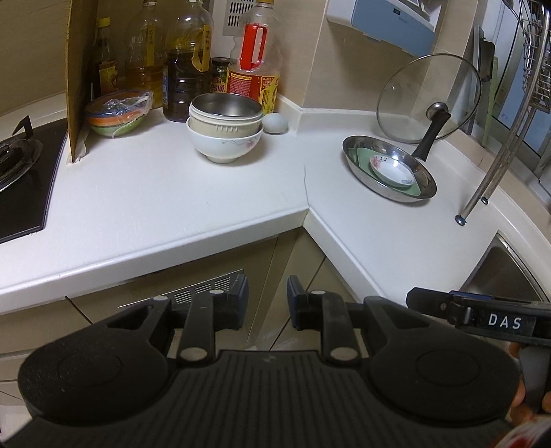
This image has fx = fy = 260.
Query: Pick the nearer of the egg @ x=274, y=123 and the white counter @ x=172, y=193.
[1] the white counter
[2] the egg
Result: [1]
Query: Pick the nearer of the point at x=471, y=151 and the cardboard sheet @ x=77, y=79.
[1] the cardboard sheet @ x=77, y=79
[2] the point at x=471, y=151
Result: [1]
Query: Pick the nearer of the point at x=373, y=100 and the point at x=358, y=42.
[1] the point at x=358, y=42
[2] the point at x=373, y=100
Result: [1]
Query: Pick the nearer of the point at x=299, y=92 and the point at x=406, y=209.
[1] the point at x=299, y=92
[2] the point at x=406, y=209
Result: [2]
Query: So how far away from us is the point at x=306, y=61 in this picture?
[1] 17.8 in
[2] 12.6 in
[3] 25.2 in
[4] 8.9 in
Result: [1]
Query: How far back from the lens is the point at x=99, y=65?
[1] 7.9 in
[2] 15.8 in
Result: [2]
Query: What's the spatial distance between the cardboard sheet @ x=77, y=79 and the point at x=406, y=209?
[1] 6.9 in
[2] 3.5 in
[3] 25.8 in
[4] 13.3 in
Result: [3]
